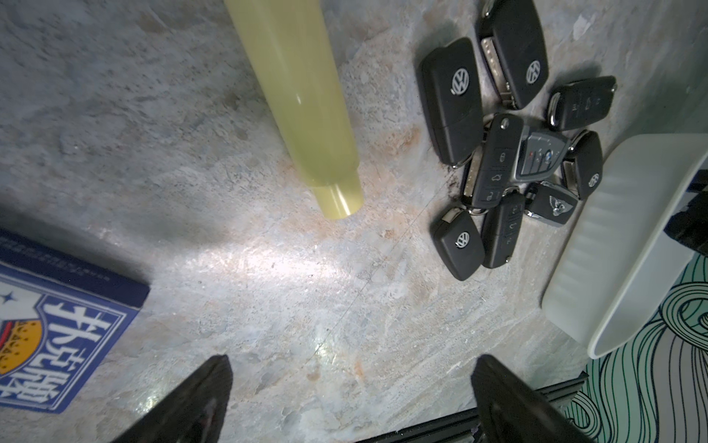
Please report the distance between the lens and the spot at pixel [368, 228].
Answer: That's 0.168 m.
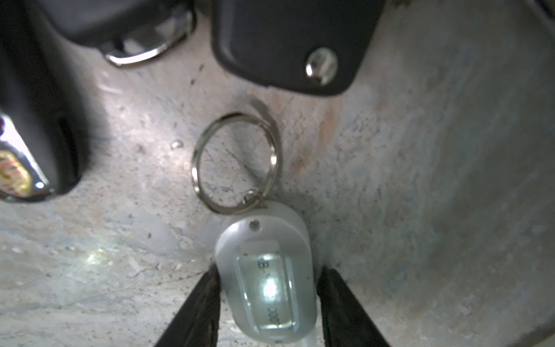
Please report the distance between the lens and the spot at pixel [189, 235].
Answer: That's 0.083 m.
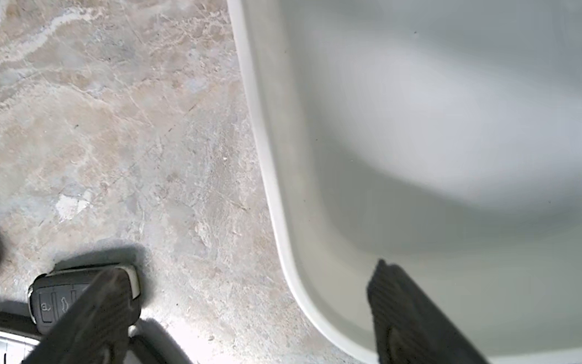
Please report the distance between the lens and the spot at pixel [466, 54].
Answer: That's 0.207 m.
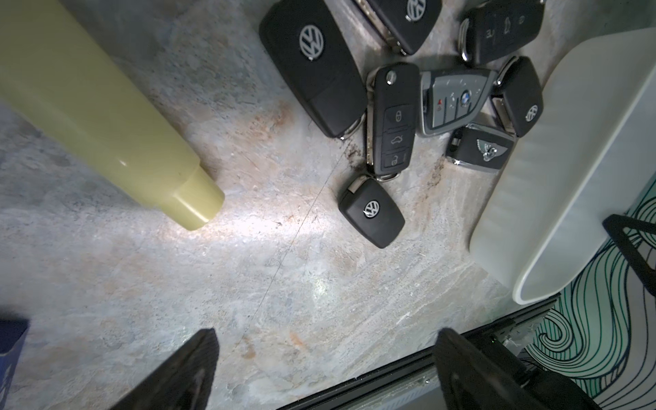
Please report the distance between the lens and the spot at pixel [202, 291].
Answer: That's 0.152 m.
